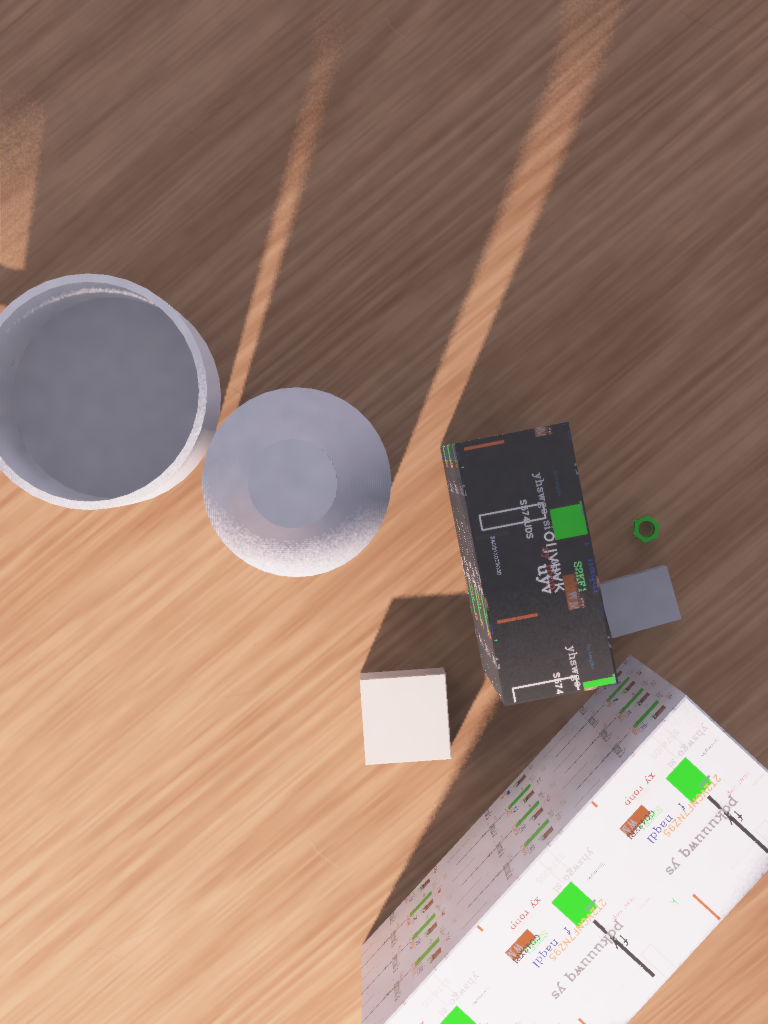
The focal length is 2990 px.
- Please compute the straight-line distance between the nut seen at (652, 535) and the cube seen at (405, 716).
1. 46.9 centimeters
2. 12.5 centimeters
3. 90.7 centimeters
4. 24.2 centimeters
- 2
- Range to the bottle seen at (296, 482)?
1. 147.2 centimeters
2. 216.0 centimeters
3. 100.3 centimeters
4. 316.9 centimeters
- 3
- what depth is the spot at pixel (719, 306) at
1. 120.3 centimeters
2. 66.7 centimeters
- 1
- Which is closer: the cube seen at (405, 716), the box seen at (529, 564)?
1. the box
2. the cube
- 1
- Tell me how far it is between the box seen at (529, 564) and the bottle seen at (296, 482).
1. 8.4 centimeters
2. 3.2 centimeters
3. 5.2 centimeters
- 1
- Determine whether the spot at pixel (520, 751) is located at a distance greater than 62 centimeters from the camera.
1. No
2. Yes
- 2
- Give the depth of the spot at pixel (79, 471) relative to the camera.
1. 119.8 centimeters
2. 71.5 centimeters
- 1
